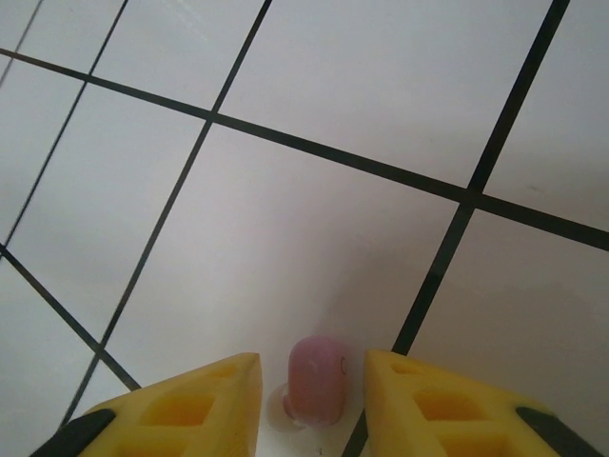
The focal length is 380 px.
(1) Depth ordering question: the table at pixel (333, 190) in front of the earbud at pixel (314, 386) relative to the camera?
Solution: No.
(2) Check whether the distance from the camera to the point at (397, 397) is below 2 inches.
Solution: No.
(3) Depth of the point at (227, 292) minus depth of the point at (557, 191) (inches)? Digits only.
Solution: 1.4
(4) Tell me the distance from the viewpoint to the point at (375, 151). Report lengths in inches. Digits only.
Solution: 4.3
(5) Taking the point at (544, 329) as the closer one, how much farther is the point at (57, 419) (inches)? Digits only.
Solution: 2.5
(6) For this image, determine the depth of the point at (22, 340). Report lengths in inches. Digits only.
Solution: 6.6
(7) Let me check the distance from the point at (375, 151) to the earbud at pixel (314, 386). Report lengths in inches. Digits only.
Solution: 2.6
